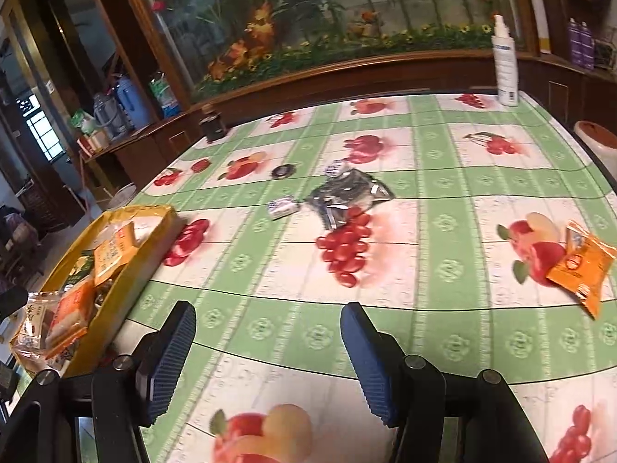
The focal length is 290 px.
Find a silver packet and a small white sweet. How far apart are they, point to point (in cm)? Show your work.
Silver packet: at (347, 192), depth ≈ 27.8 cm
Small white sweet: at (282, 206), depth ≈ 32.2 cm
Offset across the image ≈ 6.5 cm
Depth offset = 32.2 - 27.8 = 4.4 cm
Total distance = sqrt(offset across the image^2 + depth offset^2) = sqrt(6.5^2 + 4.4^2) = 7.8 cm
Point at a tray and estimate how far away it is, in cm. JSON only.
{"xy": [139, 280], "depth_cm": 31.2}
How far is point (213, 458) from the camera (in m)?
0.147
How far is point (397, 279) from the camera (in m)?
0.210
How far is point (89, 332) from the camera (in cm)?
24.0
